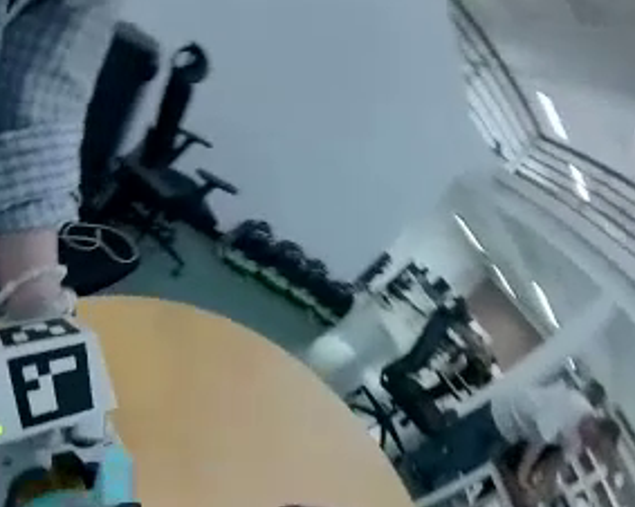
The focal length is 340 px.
Give the depth of the point at 169,41 relative to the camera.
Answer: Approx. 2.03m
camera distance: the point at 236,330 less than the point at 283,128?
Answer: Yes
Report the depth value at the point at 185,422.
Answer: Approx. 0.41m
Which is closer: the point at 357,256, the point at 223,259?
Answer: The point at 223,259
What's the depth of the point at 407,371 in this frame?
Answer: Approx. 2.31m
